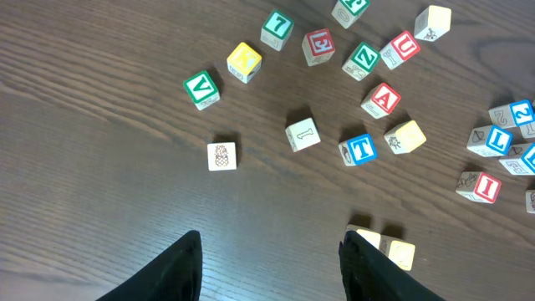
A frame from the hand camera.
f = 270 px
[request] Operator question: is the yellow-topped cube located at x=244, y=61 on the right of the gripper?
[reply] no
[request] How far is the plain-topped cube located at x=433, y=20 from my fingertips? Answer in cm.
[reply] 37.9
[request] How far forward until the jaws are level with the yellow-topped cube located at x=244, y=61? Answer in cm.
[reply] 25.5
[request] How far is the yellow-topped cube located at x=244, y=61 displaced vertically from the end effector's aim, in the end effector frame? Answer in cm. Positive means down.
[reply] -2.7
